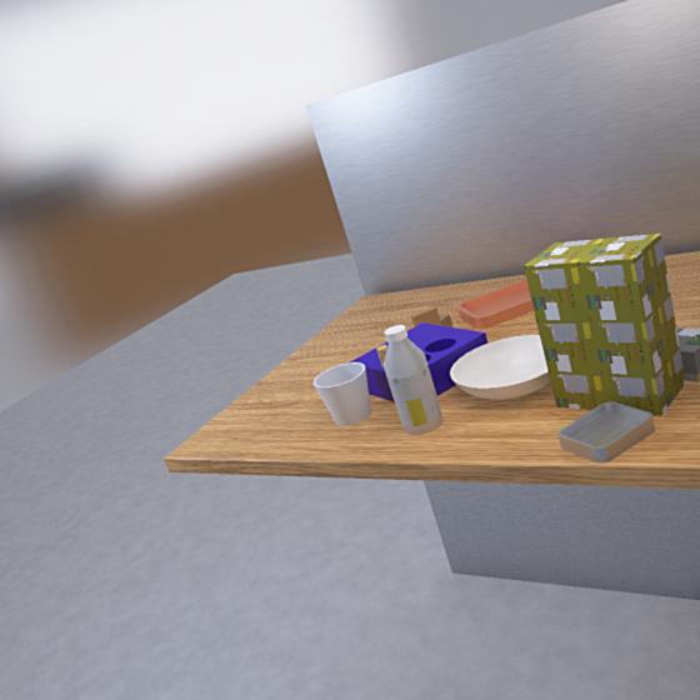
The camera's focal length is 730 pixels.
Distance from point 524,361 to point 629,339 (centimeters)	27.3
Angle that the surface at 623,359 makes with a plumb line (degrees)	0
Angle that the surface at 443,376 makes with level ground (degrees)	90
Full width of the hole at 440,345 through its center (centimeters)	5.3
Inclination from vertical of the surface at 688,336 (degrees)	90
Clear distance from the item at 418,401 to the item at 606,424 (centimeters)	19.7
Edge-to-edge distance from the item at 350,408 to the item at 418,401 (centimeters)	7.1
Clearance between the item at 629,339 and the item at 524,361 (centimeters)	0.9
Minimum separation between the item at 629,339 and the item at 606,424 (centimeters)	0.7
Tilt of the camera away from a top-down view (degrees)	71
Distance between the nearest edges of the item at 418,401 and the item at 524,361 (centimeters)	3.6
